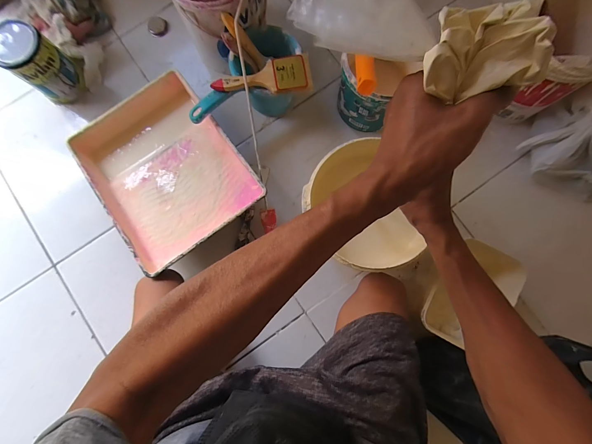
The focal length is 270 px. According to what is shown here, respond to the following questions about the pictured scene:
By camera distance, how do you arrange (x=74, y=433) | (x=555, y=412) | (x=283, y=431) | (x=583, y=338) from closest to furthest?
(x=74, y=433) < (x=555, y=412) < (x=283, y=431) < (x=583, y=338)

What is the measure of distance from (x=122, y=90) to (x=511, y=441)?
35.53 inches

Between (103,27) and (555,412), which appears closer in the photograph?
(555,412)

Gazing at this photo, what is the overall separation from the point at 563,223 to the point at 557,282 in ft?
0.430

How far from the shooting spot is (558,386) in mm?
219

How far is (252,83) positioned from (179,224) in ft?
1.034

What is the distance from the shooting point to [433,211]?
30.1 centimetres

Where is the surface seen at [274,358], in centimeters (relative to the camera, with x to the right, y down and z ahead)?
(-4.7, 29.9, 59.7)

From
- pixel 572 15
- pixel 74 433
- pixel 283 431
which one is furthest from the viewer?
pixel 572 15

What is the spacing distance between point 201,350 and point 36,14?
968 mm

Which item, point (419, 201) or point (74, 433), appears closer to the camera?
point (74, 433)

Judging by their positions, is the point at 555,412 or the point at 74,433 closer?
the point at 74,433

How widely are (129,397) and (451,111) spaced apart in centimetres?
25.7

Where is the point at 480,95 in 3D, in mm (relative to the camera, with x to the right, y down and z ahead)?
(119, -82, 176)

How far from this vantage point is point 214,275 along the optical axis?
185 millimetres

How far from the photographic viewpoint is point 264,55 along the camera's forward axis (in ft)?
1.866

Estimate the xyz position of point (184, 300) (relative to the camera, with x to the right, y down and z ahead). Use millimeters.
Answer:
(-74, 52, 180)

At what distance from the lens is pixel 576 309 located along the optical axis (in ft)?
1.965

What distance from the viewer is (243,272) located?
0.181 meters

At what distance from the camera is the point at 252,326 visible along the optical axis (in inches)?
7.97

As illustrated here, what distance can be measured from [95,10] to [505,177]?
1.072 metres

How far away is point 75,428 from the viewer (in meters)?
0.136

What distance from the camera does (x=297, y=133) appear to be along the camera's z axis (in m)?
0.668
